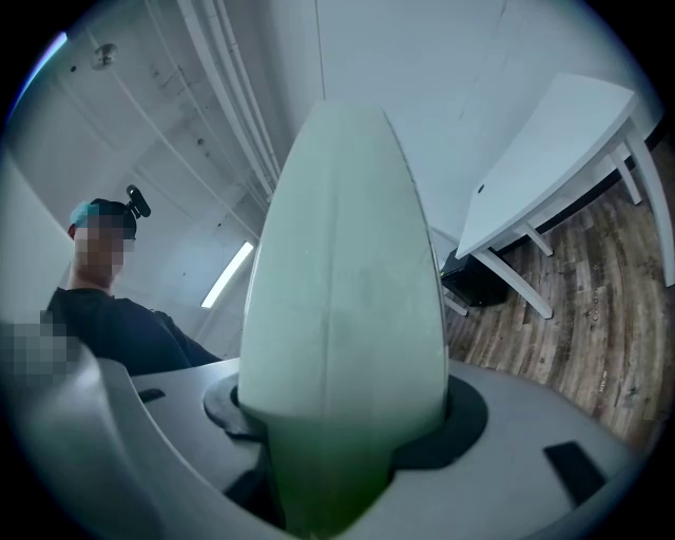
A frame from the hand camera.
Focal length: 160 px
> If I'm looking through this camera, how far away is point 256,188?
2.18 metres
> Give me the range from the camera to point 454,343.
1.25 metres
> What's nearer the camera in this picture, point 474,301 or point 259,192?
point 474,301
